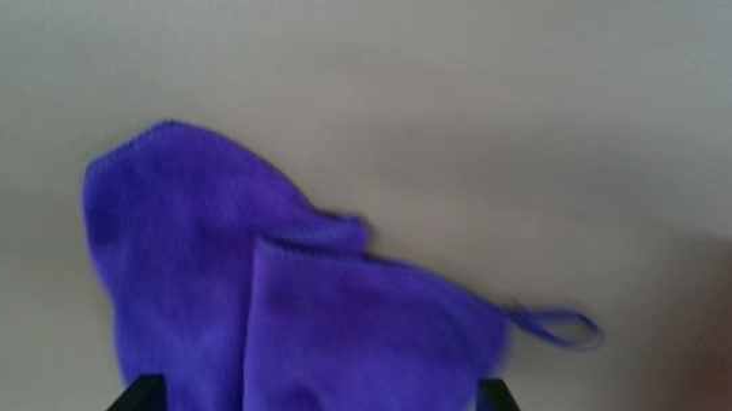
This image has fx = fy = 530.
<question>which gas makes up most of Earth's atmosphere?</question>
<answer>Nitrogen</answer>
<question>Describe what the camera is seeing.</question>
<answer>A purple cloth with a small hanging loop lies on a plain greyish-beige surface, with two dark gripper tips at the bottom edge.</answer>
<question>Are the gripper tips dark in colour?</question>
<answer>Yes, both tips look black.</answer>
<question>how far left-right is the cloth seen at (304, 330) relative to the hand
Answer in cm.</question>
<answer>Roughly 1.6 cm left for the cloth seen at (304, 330).</answer>
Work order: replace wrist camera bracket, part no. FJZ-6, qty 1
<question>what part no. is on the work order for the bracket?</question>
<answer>The part number is FJZ-6.</answer>
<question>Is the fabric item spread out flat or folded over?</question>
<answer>It's loosely folded over on itself.</answer>
